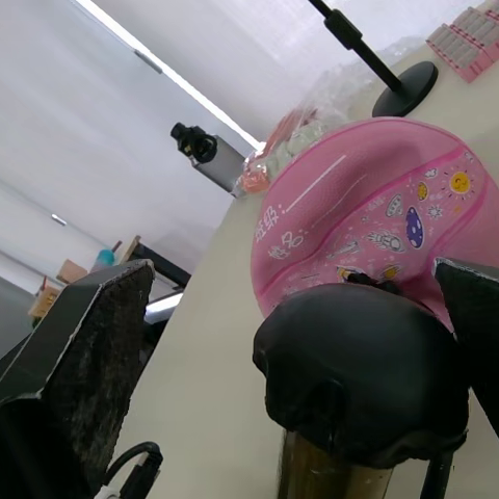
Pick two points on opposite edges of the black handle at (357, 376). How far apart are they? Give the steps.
Real span ≈ 3.8 cm
Edge pixels: (265, 400), (459, 350)
Span in the image = sqrt((459 - 265)^2 + (400 - 350)^2) = 200 px
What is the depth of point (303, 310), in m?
0.077
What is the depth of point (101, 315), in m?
0.070
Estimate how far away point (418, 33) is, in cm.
60.7
